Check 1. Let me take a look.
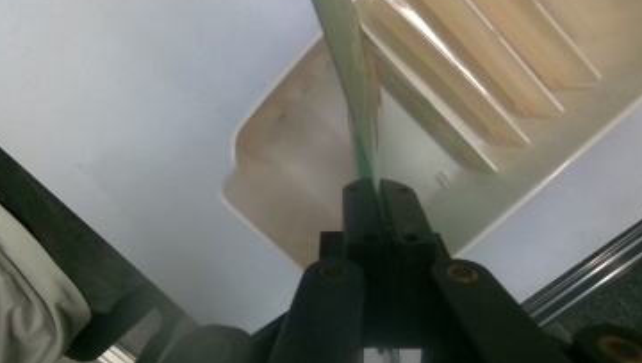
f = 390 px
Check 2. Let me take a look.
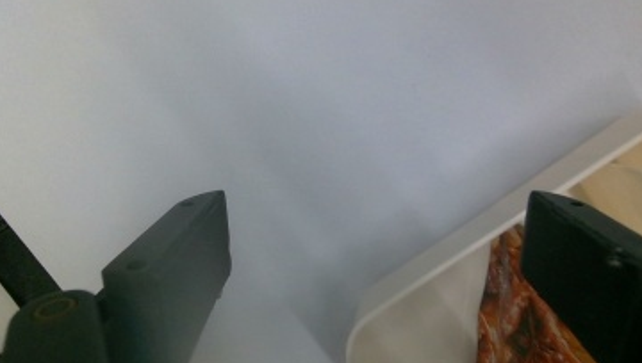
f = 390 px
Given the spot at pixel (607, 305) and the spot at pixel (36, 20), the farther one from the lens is the spot at pixel (36, 20).
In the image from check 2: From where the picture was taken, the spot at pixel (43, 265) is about 26.1 centimeters away.
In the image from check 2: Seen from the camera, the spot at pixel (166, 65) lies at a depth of 23.0 centimeters.
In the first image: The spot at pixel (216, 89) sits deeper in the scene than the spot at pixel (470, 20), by 5.2 centimeters.
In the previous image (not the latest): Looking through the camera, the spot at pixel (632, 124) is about 26.8 centimeters away.
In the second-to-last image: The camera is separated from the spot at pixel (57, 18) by 28.9 centimeters.
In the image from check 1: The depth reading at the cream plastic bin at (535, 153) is 21.8 centimeters.
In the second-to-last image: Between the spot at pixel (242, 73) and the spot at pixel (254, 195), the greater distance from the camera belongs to the spot at pixel (242, 73).
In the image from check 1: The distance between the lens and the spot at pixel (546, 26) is 22.9 centimeters.
